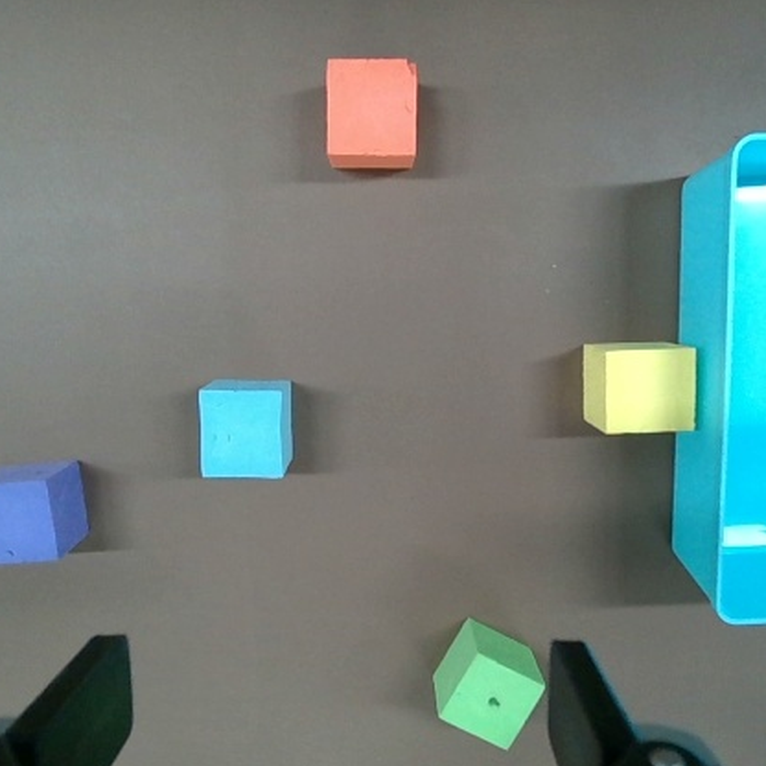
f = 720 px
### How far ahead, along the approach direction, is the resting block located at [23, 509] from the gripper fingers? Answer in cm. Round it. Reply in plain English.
The axial distance from the jaws to the resting block located at [23, 509] is 34 cm.

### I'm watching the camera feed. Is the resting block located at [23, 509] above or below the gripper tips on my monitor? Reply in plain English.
The resting block located at [23, 509] appears above the gripper tips in the 2D image.

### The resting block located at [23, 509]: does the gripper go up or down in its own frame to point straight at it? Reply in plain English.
To aim directly at the resting block located at [23, 509], the end effector must shift, in its own frame, down.

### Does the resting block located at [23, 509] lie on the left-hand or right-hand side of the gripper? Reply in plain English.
For alignment with the resting block located at [23, 509], the direction of travel is left.

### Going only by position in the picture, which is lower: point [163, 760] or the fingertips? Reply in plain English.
Point [163, 760] is lower in the picture.

